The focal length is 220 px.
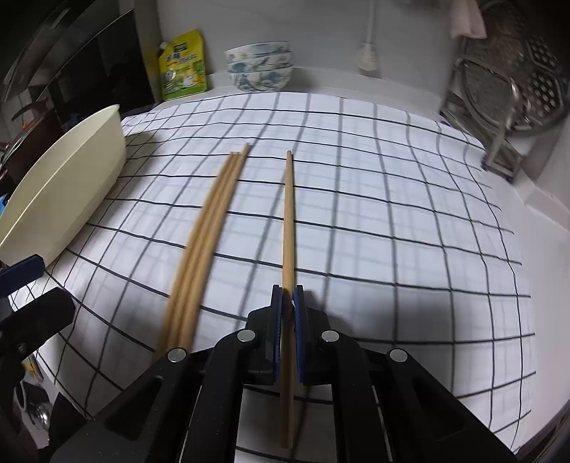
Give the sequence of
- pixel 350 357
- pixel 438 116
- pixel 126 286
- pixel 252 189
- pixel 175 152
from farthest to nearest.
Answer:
pixel 438 116 > pixel 175 152 > pixel 252 189 > pixel 126 286 > pixel 350 357

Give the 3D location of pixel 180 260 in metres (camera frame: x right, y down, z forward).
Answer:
(-0.076, 0.013, 0.146)

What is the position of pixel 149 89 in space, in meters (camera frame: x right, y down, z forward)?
(-0.330, -0.370, 0.352)

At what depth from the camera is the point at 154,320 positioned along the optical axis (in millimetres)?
120

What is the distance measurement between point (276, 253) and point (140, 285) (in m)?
0.105

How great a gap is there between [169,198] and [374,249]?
0.184m

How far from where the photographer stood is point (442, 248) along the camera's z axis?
0.145 meters

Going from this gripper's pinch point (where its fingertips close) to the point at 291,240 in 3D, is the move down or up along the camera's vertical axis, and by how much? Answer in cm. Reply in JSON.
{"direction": "up", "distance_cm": 3.8}

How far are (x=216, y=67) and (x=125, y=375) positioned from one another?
574 mm

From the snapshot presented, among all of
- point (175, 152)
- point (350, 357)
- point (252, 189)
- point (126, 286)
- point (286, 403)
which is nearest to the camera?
point (350, 357)

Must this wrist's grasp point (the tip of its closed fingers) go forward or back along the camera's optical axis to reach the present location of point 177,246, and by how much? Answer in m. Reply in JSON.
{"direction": "forward", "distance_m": 0.024}

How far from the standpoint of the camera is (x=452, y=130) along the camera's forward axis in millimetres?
211

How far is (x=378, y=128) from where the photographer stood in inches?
9.65

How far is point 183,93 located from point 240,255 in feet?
1.612

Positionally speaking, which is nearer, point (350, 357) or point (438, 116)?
point (350, 357)

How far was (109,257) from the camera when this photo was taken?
0.147 metres

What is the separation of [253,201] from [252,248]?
0.150 ft

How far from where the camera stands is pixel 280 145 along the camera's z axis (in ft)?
0.739

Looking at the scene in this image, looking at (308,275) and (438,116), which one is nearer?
(308,275)

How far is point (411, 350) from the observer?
0.106 meters

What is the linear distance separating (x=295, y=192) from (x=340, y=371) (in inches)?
5.78

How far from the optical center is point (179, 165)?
0.214 m

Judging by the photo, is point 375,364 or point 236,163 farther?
point 236,163

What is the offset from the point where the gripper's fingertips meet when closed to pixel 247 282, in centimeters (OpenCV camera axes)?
(-2.6, -1.1, 0.7)

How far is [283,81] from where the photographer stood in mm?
307

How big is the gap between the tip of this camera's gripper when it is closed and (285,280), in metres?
0.014

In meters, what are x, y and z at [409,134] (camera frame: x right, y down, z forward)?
(0.166, -0.147, 0.236)
